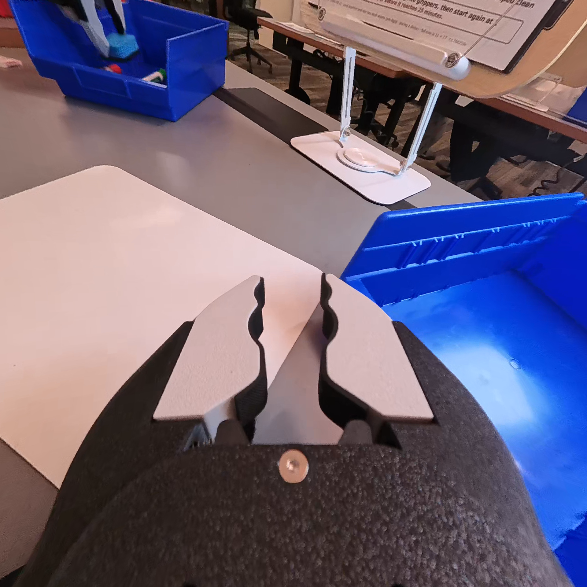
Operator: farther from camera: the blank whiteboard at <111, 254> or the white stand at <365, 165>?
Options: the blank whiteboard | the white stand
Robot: the white stand
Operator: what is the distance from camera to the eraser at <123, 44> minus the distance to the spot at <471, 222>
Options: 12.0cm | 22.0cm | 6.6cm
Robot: 22.0cm
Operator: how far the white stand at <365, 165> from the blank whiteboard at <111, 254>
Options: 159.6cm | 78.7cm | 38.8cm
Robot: 38.8cm
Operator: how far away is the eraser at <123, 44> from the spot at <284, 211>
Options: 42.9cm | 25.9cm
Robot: 42.9cm
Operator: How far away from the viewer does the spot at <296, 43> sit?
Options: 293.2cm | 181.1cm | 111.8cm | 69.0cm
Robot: 181.1cm
